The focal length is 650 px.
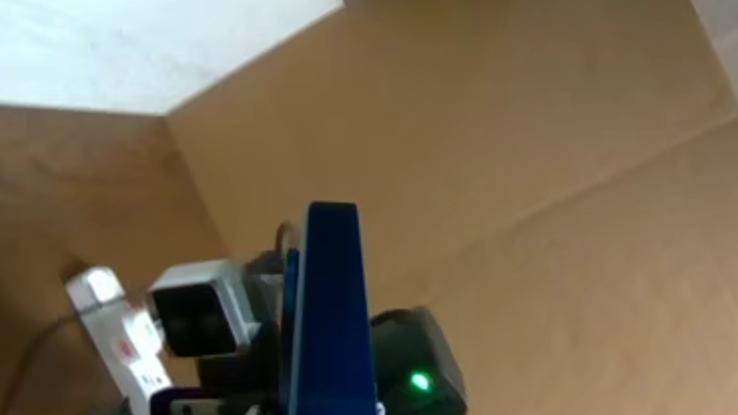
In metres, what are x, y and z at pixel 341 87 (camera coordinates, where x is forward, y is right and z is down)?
(1.005, -0.044, -0.184)

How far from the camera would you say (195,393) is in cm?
33.2

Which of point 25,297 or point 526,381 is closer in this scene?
point 25,297

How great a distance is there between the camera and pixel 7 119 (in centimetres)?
68.4

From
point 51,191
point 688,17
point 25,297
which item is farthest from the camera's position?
point 688,17

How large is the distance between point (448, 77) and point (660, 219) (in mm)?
359

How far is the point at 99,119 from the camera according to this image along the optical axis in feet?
2.865

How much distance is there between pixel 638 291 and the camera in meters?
0.956

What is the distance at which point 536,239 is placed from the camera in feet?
3.210

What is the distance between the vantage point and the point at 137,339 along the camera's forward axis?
0.627 meters

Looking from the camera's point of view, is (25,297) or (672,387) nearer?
(25,297)

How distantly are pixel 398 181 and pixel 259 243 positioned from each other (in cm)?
25.1

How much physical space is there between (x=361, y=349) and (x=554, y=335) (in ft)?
3.158

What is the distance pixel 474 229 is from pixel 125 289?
0.511m

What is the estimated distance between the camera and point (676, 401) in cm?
95.2

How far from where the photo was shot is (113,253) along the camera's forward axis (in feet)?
2.494

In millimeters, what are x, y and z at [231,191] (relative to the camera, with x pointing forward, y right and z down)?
(1066, -229, -26)

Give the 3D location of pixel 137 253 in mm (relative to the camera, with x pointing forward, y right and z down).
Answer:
(809, -296, 59)

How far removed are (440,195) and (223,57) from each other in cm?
38.1

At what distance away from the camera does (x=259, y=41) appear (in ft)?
3.133

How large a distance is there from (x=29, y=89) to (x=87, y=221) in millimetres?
160

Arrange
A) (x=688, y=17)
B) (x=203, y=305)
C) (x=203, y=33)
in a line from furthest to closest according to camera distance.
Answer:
(x=688, y=17) > (x=203, y=33) > (x=203, y=305)

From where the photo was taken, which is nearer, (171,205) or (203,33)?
(203,33)
